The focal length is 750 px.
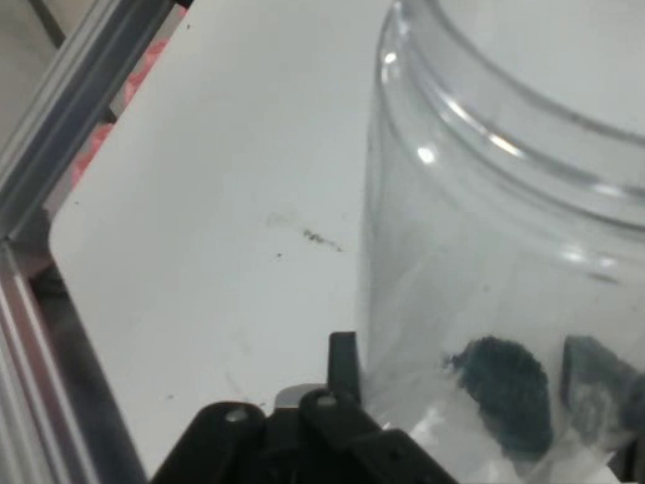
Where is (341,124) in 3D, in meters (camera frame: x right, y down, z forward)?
(0.013, -0.081, 0.517)

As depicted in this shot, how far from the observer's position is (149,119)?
0.67m

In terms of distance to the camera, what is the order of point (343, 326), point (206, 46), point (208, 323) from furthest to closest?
point (206, 46) → point (208, 323) → point (343, 326)

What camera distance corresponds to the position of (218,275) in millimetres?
565

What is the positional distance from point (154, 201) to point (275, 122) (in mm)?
143

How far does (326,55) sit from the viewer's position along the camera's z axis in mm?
542

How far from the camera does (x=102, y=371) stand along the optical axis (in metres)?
0.63

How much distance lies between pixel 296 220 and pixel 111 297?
0.21m

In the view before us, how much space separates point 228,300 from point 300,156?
11.7 centimetres

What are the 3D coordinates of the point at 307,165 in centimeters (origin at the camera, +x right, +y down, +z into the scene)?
(-1.1, -5.4, 52.9)

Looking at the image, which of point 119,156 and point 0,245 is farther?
point 0,245

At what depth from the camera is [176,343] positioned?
57.8 centimetres

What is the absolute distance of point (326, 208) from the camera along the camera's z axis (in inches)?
20.01

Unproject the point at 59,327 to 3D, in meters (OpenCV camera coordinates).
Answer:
(-0.330, 0.107, 0.964)

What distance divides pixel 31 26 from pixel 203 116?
1611 mm

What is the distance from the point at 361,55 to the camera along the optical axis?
0.52 meters

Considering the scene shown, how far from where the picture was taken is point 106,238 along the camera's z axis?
0.67m

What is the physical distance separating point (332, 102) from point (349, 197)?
7.6cm

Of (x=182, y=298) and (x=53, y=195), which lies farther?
(x=53, y=195)

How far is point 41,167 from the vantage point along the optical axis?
0.93 meters

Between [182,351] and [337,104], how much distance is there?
0.22 meters

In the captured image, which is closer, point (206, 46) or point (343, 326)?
point (343, 326)

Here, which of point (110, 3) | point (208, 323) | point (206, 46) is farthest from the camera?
point (110, 3)
